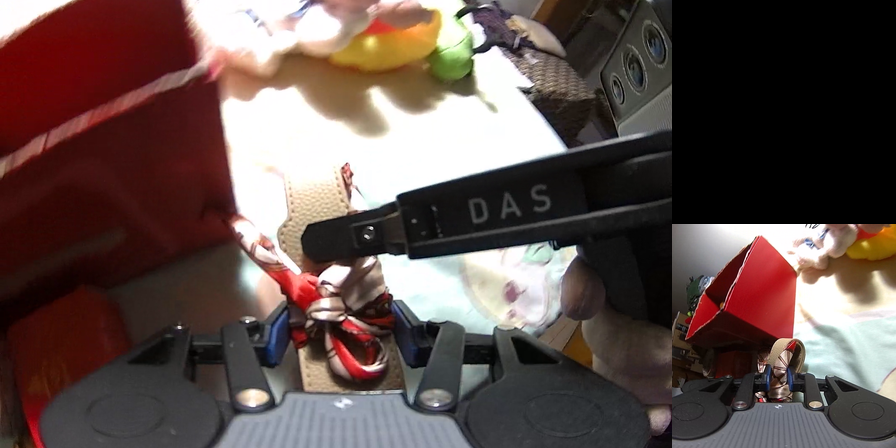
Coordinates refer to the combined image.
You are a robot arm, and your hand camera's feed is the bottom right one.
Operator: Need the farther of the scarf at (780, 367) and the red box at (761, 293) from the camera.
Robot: Probably the red box.
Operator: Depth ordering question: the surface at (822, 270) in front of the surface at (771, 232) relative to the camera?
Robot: Yes
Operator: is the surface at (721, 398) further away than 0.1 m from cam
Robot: No
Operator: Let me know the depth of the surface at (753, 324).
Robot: Roughly 0.160 m from the viewpoint.
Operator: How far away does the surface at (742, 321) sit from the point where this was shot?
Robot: 0.151 m or so.
